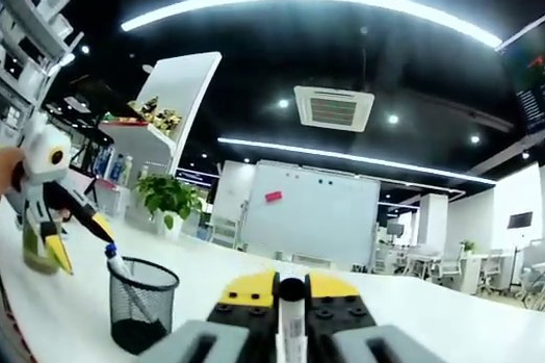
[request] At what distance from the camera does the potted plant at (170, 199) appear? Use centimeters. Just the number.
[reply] 87.2
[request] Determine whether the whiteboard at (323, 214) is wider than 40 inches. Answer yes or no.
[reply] no
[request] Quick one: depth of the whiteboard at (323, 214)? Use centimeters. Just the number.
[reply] 142.7
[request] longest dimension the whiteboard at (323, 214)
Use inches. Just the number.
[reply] 34.2
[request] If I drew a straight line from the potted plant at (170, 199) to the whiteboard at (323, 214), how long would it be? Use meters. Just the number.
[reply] 0.954
